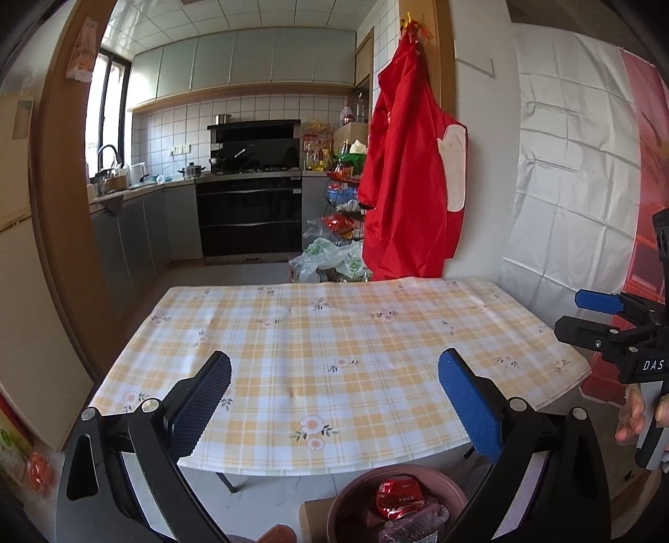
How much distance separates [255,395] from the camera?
0.417 metres

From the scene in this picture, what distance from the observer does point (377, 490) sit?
0.357 metres

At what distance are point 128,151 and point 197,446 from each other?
286.9cm

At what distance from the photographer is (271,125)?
2091 mm

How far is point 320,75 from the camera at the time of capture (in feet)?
5.808

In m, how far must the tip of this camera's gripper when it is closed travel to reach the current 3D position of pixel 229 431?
0.344

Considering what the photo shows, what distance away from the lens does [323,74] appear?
69.65 inches

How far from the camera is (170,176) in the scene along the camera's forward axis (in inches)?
85.21

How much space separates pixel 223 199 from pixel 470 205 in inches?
71.96

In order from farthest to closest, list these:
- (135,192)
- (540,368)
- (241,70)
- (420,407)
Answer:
(241,70) → (135,192) → (540,368) → (420,407)

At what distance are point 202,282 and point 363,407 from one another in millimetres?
1739

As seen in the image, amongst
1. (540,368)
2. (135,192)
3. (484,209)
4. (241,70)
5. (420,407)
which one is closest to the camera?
(420,407)

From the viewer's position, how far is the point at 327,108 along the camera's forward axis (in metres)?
2.199

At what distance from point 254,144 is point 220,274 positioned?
4.183ft

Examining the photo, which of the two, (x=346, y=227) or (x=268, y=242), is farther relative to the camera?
(x=268, y=242)

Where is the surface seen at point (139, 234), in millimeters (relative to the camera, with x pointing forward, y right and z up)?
(1427, -1365, 306)

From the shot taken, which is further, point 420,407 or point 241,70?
point 241,70

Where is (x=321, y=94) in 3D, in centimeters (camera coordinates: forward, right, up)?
(210.8, -11.2, 184.0)

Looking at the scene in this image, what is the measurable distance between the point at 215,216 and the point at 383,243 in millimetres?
1605

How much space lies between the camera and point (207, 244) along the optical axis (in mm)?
2054

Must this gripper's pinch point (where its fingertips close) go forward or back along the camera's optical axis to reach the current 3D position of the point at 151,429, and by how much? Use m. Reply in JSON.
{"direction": "back", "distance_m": 0.078}

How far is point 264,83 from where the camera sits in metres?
1.729

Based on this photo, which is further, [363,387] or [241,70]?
[241,70]

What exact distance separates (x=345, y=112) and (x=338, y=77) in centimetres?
42.6

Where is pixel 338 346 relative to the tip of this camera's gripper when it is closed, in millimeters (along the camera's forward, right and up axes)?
(426, 13, -118)

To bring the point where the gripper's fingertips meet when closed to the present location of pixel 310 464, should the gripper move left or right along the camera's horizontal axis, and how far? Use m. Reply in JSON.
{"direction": "left", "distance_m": 0.033}

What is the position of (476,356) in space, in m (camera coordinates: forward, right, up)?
(0.515, 0.335, -0.184)
